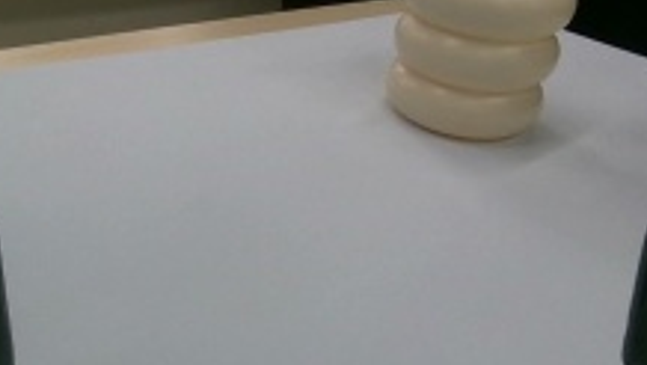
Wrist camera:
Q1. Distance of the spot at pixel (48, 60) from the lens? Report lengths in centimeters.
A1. I'd say 49.9 cm.

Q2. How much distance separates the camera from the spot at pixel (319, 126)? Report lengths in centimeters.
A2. Estimated at 41.5 cm.

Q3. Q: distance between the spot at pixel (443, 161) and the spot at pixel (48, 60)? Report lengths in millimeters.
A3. 321 mm

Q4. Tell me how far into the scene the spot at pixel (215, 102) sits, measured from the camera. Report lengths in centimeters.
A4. It's roughly 42.5 cm from the lens.

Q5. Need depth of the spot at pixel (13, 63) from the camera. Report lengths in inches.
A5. The depth is 18.9 in.

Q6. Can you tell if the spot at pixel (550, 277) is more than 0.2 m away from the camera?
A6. yes

